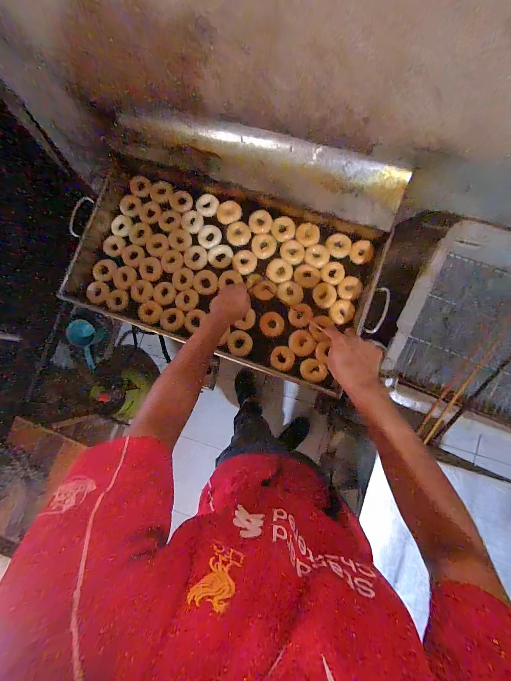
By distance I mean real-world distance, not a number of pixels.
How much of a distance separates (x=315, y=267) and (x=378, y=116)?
14.39 inches

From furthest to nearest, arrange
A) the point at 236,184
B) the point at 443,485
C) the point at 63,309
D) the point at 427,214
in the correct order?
the point at 236,184 → the point at 427,214 → the point at 63,309 → the point at 443,485

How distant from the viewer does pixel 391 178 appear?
2.159ft

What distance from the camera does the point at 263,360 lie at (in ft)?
2.470

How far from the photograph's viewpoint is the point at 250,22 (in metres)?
0.557

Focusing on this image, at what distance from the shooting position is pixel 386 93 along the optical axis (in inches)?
23.19

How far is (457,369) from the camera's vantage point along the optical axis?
28.54 inches

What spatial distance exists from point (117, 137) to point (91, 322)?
1.874 ft

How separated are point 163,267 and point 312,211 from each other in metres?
0.479

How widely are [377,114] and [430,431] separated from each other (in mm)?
769

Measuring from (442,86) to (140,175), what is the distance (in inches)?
31.26

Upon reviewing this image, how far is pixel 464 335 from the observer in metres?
0.743

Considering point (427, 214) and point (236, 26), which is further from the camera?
point (427, 214)

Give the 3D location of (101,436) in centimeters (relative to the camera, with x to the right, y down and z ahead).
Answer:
(-33.9, 21.0, 57.3)

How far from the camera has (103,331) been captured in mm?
611

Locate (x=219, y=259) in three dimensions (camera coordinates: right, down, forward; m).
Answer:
(-0.109, -0.248, 0.795)

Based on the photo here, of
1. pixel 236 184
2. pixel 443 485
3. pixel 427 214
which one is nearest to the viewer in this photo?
pixel 443 485

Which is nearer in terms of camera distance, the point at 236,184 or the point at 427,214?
the point at 427,214

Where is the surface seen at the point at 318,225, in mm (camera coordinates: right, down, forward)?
(189, -343, 778)

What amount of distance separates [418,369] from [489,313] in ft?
0.785

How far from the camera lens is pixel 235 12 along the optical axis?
1.801ft

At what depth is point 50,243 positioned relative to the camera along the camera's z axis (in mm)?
688

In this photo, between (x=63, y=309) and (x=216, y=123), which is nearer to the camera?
(x=63, y=309)
